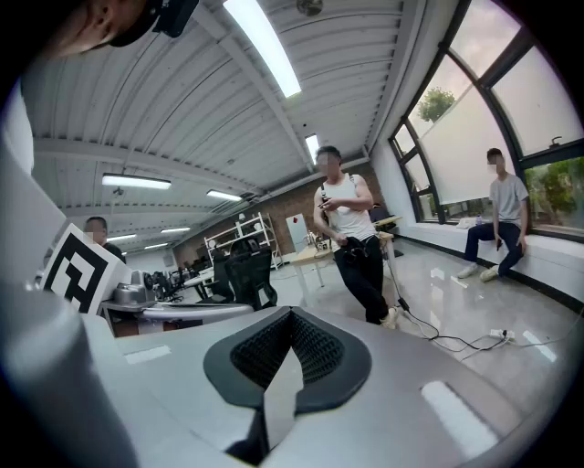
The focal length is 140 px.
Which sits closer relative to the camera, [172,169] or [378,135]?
[172,169]

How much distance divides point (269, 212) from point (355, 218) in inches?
129.35

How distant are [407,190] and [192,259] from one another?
684.6 cm

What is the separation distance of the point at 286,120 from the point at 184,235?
17.074 ft

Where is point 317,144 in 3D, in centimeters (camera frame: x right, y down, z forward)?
(46.4, -165.0, 222.4)

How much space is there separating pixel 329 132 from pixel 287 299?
3193 millimetres

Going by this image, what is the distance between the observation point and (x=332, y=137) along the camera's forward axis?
8.142 ft

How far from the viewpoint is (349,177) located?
107.0cm

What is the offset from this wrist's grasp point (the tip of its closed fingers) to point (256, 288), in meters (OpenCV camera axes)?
(-0.312, 0.432, 1.105)

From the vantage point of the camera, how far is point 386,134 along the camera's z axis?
7.336ft

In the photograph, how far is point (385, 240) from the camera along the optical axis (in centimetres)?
105.5

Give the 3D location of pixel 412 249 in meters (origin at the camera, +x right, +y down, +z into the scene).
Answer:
(2.303, 0.268, 2.124)

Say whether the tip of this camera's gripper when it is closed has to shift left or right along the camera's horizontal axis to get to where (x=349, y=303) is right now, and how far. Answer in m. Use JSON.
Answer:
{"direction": "right", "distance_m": 0.707}

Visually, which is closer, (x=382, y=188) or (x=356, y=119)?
(x=356, y=119)

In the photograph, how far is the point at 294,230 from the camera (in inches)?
147.12

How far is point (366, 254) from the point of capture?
0.925 m

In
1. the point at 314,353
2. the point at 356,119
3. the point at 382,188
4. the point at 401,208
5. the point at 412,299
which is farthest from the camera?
the point at 382,188

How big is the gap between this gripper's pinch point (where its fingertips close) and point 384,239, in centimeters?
123.5

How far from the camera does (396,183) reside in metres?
2.496

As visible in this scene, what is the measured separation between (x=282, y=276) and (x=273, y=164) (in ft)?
8.674

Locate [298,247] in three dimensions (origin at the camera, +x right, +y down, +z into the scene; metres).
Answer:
(0.199, 0.309, 3.719)

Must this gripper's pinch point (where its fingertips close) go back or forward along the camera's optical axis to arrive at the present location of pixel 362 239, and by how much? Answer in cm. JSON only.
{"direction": "forward", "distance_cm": 88.0}

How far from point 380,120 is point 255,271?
10.821ft

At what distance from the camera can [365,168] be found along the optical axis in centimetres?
341.0

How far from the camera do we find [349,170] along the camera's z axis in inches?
139.49

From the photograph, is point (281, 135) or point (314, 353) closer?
point (314, 353)

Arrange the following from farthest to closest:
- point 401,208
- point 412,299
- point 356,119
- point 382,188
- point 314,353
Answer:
point 382,188 > point 401,208 > point 356,119 > point 412,299 > point 314,353
